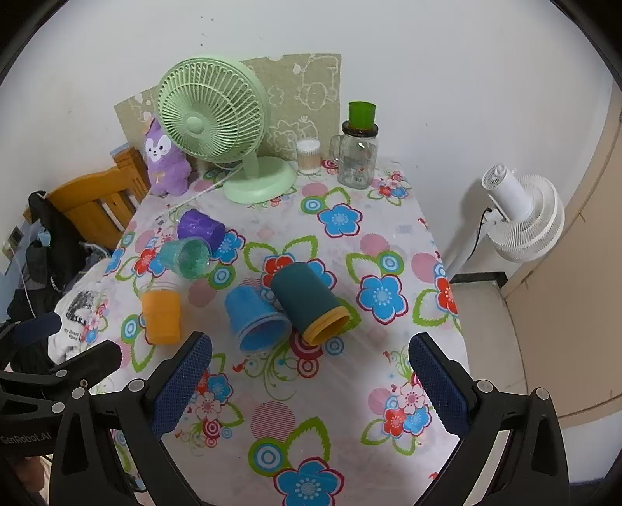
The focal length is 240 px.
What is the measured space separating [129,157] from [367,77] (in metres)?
0.637

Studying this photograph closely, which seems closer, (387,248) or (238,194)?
(387,248)

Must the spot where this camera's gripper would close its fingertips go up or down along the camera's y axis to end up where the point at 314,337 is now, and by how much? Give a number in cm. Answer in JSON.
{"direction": "down", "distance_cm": 4.8}

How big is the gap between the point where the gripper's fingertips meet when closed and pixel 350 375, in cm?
19.5

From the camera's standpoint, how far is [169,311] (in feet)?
0.979

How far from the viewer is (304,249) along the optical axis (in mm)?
407

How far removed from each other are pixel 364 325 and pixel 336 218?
0.212 metres

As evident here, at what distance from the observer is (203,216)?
1.276 feet

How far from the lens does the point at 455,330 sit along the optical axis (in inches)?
12.05

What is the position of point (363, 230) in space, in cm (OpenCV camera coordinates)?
(9.9, -6.6, 42.6)

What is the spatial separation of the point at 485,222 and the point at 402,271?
0.413 metres

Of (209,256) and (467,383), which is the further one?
(209,256)

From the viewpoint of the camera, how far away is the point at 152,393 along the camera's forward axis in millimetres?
60

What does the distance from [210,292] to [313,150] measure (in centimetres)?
36.3

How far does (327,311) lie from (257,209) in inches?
11.31

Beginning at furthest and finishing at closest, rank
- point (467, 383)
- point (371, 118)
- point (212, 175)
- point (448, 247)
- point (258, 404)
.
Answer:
point (448, 247), point (212, 175), point (371, 118), point (258, 404), point (467, 383)

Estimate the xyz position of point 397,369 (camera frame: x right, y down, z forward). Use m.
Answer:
(0.117, 0.138, 0.283)

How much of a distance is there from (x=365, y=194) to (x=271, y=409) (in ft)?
1.434

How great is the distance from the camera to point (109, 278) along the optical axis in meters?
0.392

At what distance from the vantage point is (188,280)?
1.250ft

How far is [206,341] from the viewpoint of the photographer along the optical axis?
0.103 m

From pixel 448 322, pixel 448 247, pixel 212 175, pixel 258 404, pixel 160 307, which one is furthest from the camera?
pixel 448 247

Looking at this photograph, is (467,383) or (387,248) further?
(387,248)

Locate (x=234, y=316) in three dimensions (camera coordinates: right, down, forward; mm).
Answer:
(-93, 62, 283)

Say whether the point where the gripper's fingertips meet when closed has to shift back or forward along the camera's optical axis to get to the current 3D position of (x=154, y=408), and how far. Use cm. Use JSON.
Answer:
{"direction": "back", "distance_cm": 7.3}

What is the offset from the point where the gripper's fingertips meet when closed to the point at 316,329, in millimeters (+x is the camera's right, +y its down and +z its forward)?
(7, 37, 144)

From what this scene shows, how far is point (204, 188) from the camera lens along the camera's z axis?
0.537 m
